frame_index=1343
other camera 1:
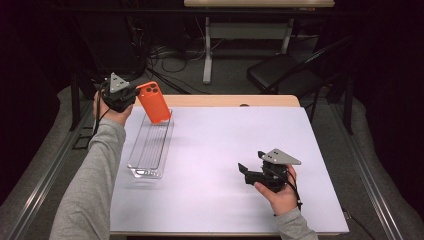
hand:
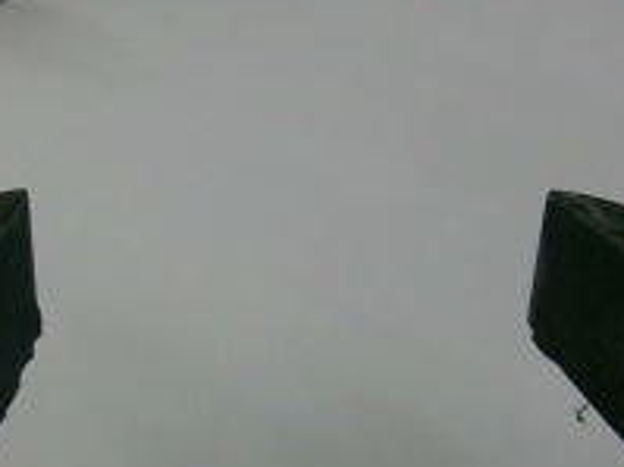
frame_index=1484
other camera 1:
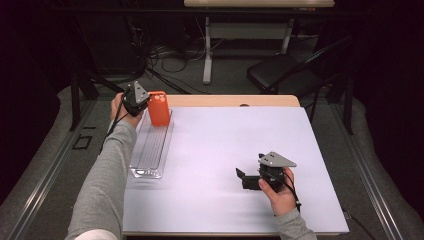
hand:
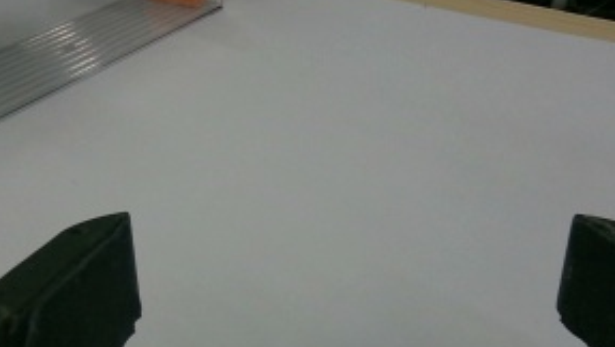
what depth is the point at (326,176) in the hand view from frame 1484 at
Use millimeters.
243 mm.

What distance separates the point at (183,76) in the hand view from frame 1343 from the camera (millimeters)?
303 mm.

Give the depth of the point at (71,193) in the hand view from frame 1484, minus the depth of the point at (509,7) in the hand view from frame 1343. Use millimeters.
-103 mm.

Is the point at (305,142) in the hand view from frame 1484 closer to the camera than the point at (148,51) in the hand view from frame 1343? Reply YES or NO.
YES.

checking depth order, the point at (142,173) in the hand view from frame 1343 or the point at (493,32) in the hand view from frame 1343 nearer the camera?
The point at (142,173) in the hand view from frame 1343.

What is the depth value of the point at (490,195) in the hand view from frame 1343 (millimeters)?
254 mm.

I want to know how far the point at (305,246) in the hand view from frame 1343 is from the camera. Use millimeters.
236 mm.

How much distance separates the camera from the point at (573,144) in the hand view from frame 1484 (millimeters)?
252 mm.

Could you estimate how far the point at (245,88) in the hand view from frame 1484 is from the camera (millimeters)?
310 mm.

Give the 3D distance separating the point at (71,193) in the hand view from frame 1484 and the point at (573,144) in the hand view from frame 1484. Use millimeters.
268 mm.

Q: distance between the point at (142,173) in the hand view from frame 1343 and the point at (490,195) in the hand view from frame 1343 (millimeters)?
129 mm.

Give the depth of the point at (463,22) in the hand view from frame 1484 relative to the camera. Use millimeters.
372 mm.

